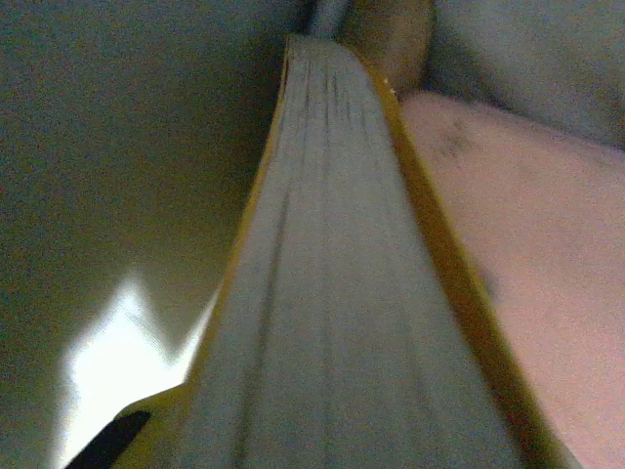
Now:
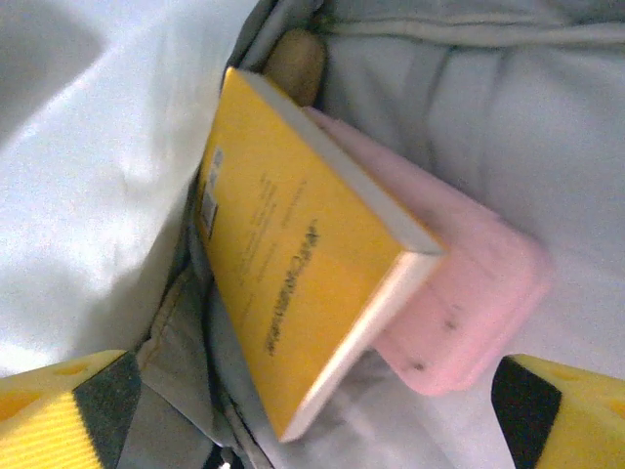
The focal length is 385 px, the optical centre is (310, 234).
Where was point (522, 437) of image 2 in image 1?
on the gripper
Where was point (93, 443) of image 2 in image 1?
on the gripper
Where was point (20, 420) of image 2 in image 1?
on the gripper
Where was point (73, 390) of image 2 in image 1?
on the gripper
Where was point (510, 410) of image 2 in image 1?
on the gripper
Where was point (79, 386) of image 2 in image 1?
on the gripper
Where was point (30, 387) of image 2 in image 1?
on the gripper
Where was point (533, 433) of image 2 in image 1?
on the gripper
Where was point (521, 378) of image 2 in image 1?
on the gripper
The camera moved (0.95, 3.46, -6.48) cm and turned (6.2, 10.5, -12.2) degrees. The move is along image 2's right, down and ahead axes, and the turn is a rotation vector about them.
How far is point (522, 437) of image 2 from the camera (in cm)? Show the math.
Same point in image 1: it moves with the camera, so can't triangulate
Depth by eye ≈ 8.2 cm
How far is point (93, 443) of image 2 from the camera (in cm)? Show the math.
Same point in image 1: it moves with the camera, so can't triangulate
Depth by eye ≈ 7.7 cm
